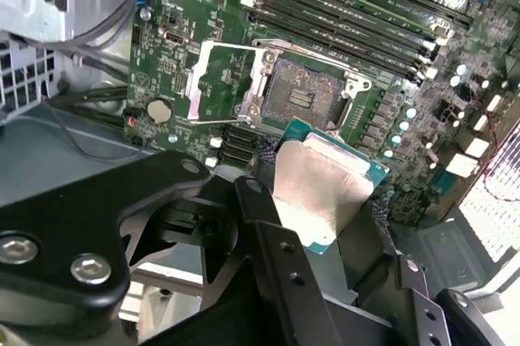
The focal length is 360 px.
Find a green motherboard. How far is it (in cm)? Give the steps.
Position in the image: (392, 76)
Edge pixels: (125, 112), (479, 112)
Size in pixels = 479 − 125 = 354 px
Real size ≈ 30.2 cm
Depth = focal length × real size ÷ size in pixels = 360 × 30.2 ÷ 354 = 30.7 cm
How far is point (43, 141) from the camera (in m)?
0.296
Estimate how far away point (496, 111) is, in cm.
29.3
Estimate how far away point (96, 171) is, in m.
0.288
